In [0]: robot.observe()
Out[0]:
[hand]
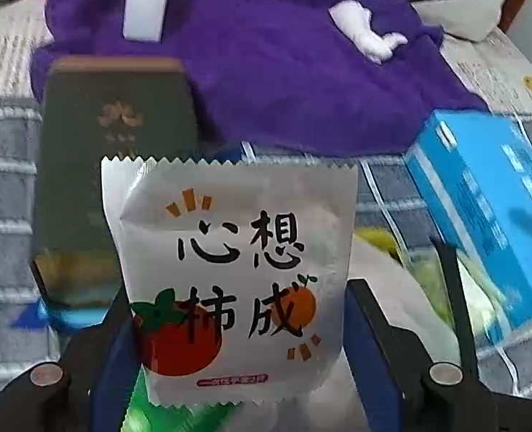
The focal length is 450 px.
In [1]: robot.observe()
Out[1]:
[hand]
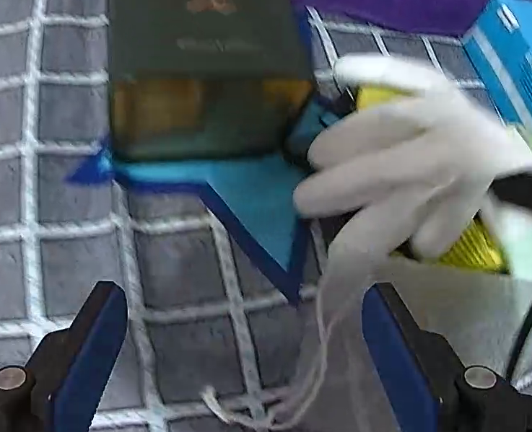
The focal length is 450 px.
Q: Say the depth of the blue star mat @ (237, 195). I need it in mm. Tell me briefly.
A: Roughly 199 mm from the viewpoint.
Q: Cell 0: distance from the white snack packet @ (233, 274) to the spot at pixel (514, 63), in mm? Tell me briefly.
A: approx 609 mm
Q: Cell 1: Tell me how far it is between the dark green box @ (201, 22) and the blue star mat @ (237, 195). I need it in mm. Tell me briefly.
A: ~79 mm
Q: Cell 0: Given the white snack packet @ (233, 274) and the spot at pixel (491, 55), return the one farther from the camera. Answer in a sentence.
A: My answer is the spot at pixel (491, 55).
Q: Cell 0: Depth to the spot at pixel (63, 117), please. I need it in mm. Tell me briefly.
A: Around 189 mm.
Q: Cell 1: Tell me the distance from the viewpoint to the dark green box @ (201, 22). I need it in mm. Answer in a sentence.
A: Its depth is about 154 mm.
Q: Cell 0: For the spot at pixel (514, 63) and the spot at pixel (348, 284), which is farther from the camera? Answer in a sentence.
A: The more distant is the spot at pixel (514, 63).
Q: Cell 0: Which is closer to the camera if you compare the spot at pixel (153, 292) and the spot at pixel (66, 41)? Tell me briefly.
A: Looks like the spot at pixel (153, 292).
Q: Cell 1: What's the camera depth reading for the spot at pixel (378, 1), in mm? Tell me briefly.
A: About 255 mm.
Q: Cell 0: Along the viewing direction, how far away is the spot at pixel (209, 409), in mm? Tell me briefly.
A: Around 168 mm.
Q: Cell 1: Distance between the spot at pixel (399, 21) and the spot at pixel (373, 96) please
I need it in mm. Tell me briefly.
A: Close to 106 mm.
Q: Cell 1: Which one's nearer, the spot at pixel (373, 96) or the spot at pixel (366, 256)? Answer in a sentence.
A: That's the spot at pixel (366, 256).
